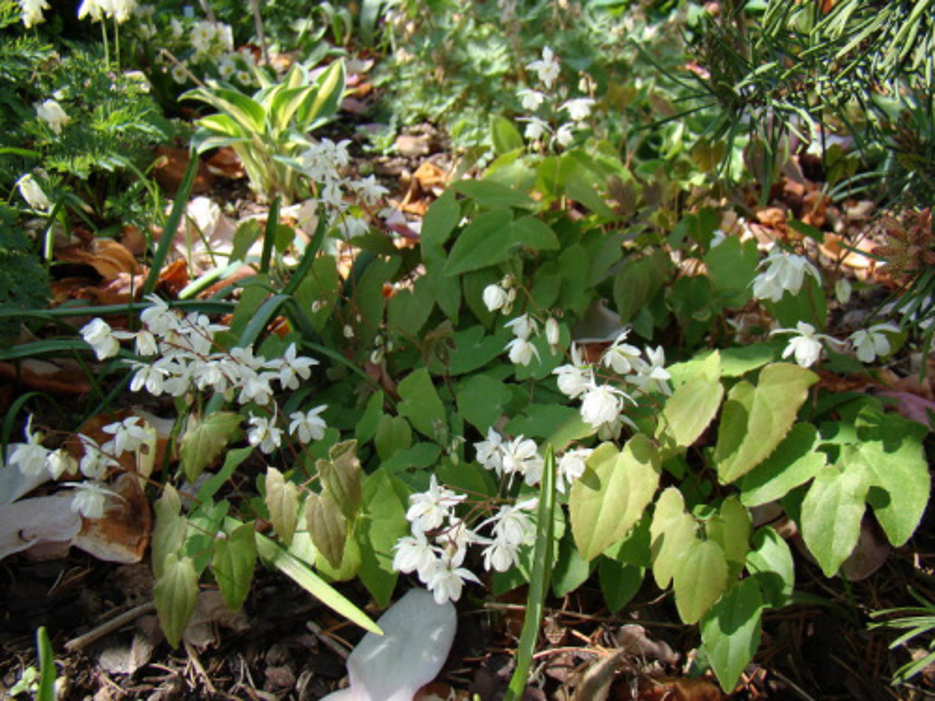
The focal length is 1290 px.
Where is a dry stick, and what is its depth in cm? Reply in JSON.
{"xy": [109, 627], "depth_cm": 54.9}
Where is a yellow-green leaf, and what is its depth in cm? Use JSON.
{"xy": [176, 597], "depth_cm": 50.3}
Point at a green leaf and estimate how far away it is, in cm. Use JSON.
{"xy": [380, 535], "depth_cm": 52.7}
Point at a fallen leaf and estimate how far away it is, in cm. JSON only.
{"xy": [118, 526], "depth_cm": 57.3}
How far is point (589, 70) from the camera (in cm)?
82.7
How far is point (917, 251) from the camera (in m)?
0.504
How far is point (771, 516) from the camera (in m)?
0.566
